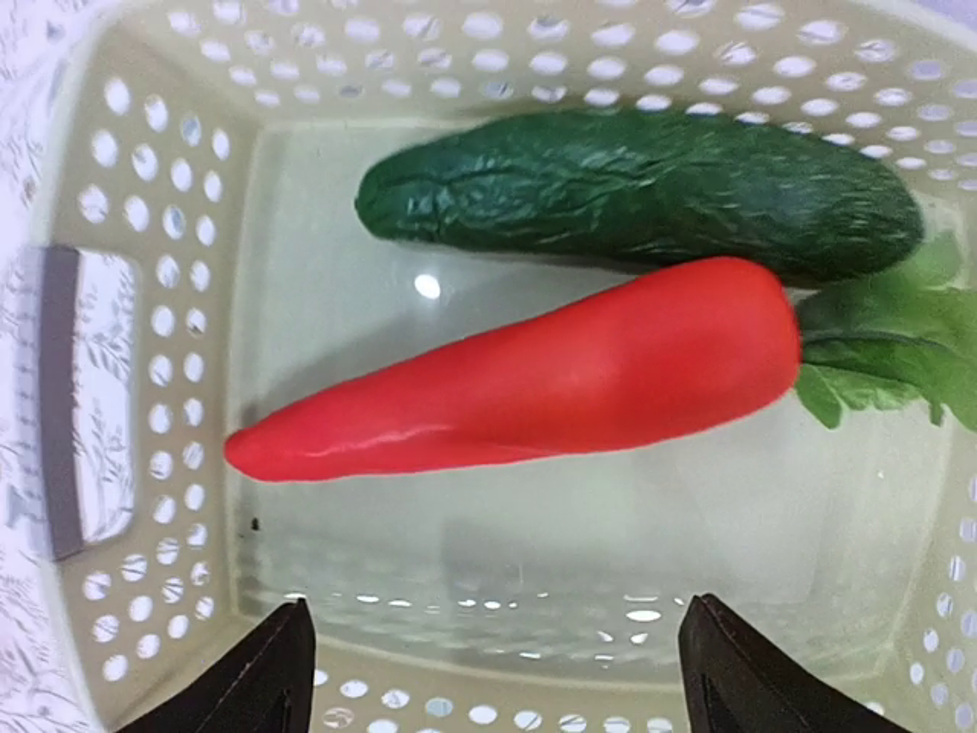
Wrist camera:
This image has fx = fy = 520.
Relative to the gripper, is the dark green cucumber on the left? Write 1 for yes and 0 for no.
0
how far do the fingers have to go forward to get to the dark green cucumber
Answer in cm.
6.1 centimetres.
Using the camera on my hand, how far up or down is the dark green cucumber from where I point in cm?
Up 7.5 centimetres.
